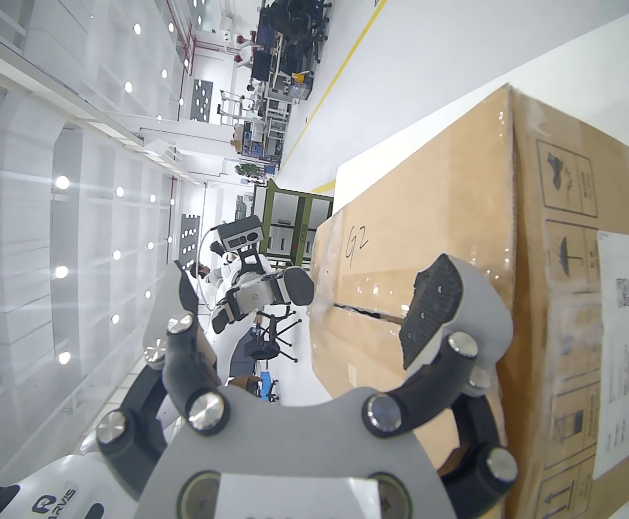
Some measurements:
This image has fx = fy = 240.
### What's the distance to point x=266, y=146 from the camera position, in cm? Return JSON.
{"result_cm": 543.7}

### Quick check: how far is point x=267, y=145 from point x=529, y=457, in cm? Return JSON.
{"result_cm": 602.8}

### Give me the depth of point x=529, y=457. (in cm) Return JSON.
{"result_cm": 8.1}

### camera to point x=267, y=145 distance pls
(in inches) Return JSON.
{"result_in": 213.7}

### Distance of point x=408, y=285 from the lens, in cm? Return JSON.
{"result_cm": 15.8}

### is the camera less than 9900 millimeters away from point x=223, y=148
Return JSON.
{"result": true}

